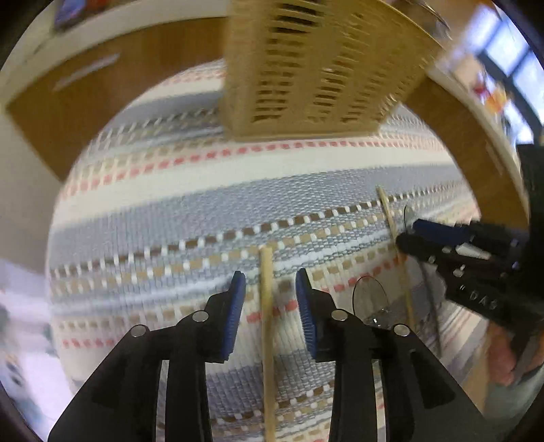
point (408, 137) or point (204, 243) nearer to camera point (204, 243)
Where in the image can you see a wooden chopstick? (267, 322)
At what distance from the camera does the tan slotted basket at (323, 68) appear? Use meters. Roughly is fine. 0.11
